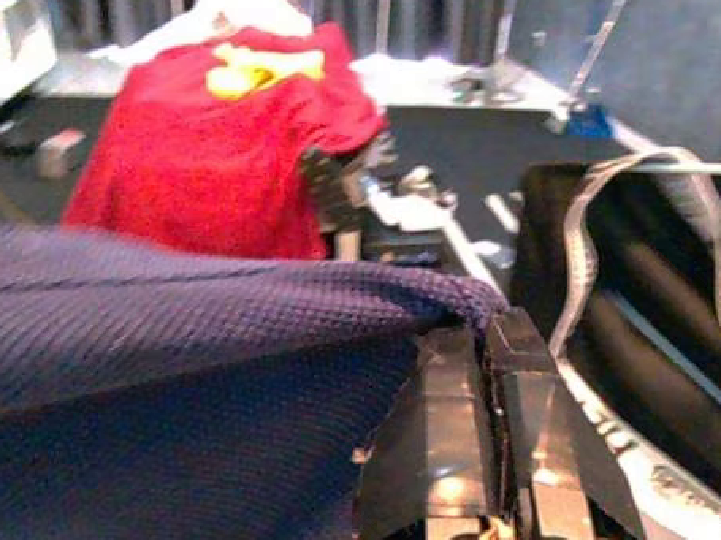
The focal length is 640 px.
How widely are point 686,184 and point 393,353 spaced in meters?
0.286

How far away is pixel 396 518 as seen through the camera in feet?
0.212

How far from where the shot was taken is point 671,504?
1.066 feet

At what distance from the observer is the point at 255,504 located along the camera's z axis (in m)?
0.113

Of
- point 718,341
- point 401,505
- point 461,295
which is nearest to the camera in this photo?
point 401,505

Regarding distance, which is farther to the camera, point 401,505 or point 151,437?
point 151,437

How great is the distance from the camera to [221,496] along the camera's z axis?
0.112 metres

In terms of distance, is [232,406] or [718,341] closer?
[232,406]

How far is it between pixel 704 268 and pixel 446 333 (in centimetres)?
30.4

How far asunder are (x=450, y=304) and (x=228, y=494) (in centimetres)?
5.3

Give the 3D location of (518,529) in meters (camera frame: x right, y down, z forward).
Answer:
(0.016, 0.027, 0.065)

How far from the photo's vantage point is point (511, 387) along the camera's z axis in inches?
2.97

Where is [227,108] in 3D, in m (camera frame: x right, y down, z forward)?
(-0.246, -0.302, 1.208)

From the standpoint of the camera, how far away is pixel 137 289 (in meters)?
0.082

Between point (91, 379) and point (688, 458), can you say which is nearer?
point (91, 379)

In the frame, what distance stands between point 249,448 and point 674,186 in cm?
30.0

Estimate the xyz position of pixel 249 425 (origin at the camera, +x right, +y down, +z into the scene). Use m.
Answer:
(-0.017, 0.025, 0.104)

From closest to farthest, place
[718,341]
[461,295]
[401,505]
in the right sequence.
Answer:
[401,505], [461,295], [718,341]

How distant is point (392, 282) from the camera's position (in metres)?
0.090

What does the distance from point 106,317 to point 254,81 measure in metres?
1.282

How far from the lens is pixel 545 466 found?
66 millimetres

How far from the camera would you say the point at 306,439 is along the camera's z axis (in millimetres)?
111

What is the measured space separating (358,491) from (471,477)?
0.044 feet
